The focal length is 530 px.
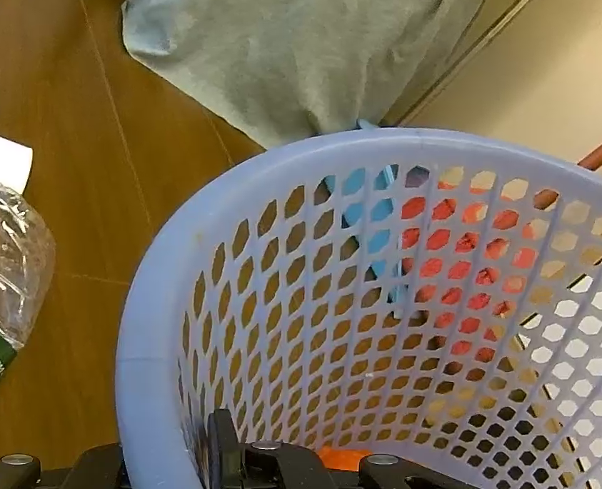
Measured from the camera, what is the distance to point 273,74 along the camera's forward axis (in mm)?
643

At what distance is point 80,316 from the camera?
11.19 inches

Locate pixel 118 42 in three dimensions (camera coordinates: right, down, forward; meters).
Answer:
(-0.215, -0.256, 0.600)

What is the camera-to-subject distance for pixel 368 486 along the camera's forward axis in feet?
0.267

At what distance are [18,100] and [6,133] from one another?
0.055 meters

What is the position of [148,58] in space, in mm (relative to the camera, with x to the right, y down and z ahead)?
(-177, -230, 604)

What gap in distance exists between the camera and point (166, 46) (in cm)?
60.4

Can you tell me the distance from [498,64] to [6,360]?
794 mm

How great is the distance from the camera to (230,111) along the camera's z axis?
0.661 meters

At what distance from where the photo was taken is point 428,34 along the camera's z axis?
63.9 centimetres

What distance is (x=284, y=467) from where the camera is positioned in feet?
0.271

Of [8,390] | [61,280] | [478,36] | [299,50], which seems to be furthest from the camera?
[478,36]

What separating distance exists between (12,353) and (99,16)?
0.557m

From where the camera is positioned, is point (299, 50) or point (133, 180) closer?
point (133, 180)

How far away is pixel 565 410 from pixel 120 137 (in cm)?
40.5

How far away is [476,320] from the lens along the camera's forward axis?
0.814 ft

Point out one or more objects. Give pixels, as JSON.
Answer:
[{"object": "lilac mesh basket", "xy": [340, 143]}]

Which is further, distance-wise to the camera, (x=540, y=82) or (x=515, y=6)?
(x=540, y=82)
